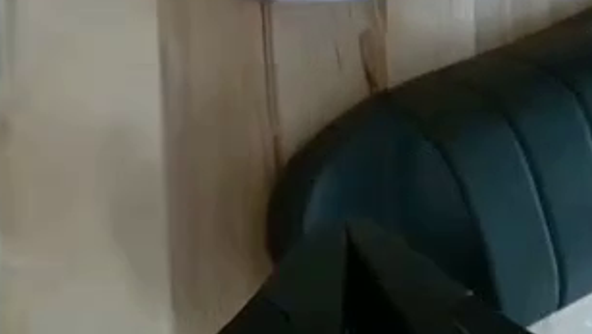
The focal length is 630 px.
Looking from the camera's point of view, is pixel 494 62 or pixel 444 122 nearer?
pixel 444 122

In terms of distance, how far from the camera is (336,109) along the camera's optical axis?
230 millimetres

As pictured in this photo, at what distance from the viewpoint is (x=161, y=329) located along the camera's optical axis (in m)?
0.211

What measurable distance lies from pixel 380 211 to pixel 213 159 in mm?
58

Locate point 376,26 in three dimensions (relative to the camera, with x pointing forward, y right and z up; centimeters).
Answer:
(23.2, 3.0, 5.3)

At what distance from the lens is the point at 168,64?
19.7cm

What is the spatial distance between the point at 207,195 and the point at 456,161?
0.082 meters

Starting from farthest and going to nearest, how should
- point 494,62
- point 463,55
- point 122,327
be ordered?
point 463,55 → point 494,62 → point 122,327

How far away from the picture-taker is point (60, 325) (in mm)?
195

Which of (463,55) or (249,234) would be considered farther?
(463,55)

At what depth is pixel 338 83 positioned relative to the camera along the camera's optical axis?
228mm

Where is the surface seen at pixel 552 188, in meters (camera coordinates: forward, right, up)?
(0.209, 0.085, -0.007)

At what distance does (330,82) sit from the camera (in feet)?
0.743

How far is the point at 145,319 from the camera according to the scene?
20.7cm

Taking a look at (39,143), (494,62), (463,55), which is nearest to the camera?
(39,143)

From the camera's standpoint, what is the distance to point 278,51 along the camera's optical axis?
0.704ft

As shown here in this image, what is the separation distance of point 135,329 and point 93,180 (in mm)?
52

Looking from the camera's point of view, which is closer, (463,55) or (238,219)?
(238,219)

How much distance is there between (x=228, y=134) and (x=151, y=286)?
0.056m

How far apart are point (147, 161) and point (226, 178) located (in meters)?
0.028

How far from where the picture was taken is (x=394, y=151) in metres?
0.199

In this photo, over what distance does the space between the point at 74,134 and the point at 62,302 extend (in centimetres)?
5.2

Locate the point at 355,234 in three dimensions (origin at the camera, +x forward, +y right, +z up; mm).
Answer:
(98, 9, -10)
